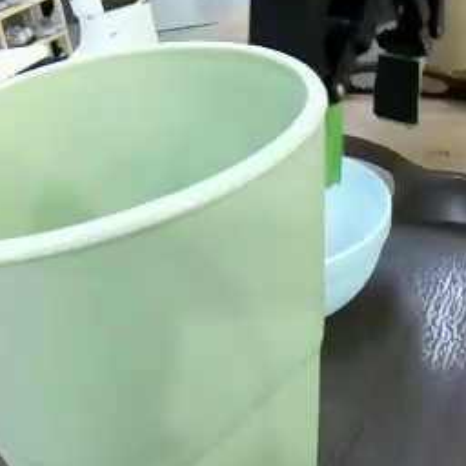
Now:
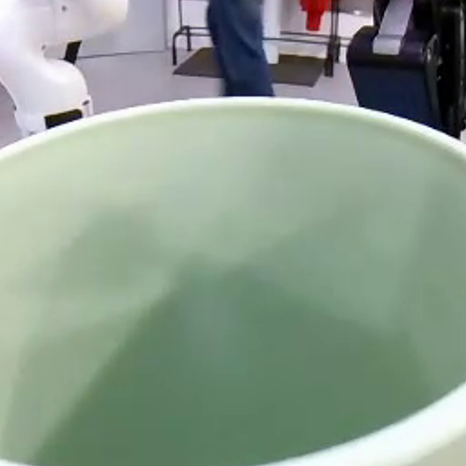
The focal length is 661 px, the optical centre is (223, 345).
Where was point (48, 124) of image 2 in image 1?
[103, 7]
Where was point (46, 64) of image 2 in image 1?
out of view
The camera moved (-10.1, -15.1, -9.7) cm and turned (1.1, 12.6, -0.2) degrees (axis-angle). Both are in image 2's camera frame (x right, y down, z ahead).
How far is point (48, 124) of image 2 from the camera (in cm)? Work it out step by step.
In image 1: (103, 7)
Lens distortion: too large to triangulate
Depth ≈ 89.8 cm
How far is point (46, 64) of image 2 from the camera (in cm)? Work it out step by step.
In image 1: out of view, so can't triangulate
Depth ≈ 84.0 cm
